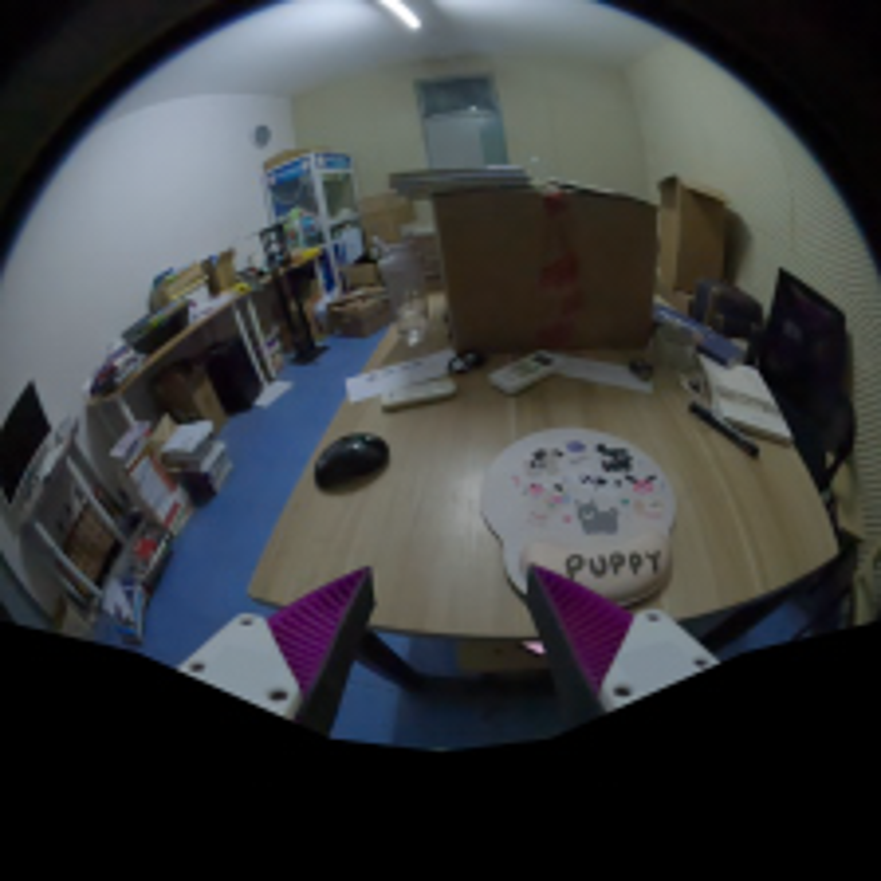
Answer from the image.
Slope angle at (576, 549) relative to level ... 28 deg
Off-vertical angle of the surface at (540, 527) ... 88 deg
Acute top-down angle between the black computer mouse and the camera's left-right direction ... 25 deg
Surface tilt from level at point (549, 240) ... 89 deg
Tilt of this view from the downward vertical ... 50 deg
